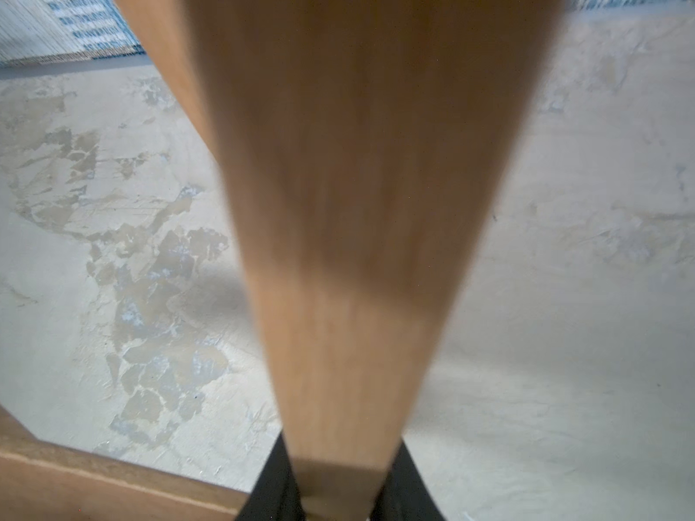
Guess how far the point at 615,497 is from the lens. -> Looks like 153 millimeters.
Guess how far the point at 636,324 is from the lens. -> Looks like 174 millimeters.
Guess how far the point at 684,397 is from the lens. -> Looks like 161 millimeters.
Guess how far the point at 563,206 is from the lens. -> Looks like 200 millimeters.
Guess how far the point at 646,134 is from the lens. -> Looks like 207 millimeters.
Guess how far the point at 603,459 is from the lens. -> Looks like 158 millimeters.
